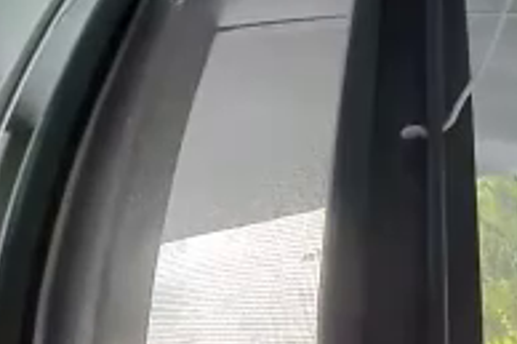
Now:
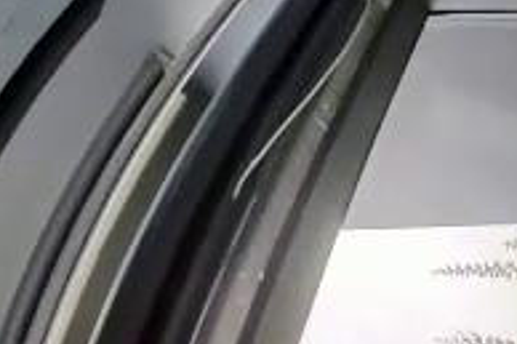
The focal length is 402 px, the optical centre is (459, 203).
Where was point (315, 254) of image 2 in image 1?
[143, 273]
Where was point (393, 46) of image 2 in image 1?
[183, 67]
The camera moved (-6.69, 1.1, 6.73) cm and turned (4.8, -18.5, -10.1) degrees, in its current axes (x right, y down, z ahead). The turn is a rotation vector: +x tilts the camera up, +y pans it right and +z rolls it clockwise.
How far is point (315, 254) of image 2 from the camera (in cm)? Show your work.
Same point in image 1: (143, 273)
Lens distortion: too large to triangulate
Depth ≈ 30.1 cm
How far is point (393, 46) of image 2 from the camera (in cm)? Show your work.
Same point in image 1: (183, 67)
Lens distortion: too large to triangulate
Depth ≈ 38.5 cm
